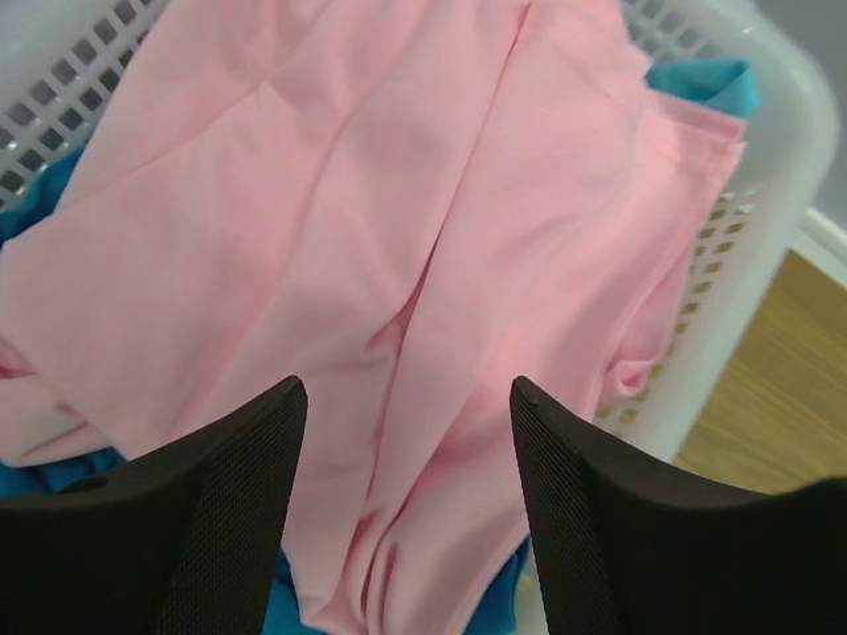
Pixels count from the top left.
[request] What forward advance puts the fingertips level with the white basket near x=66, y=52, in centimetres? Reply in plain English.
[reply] The gripper's remaining advance to be level with the white basket near x=66, y=52 is 10.4 cm.
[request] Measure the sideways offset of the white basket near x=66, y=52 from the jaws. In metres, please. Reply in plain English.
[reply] Laterally, the white basket near x=66, y=52 lies away from the gripper tips by 0.118 m left.
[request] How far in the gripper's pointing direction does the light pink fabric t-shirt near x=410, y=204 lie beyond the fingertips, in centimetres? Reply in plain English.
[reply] The along-axis distance from the fingertips to the light pink fabric t-shirt near x=410, y=204 works out to 7.8 cm.
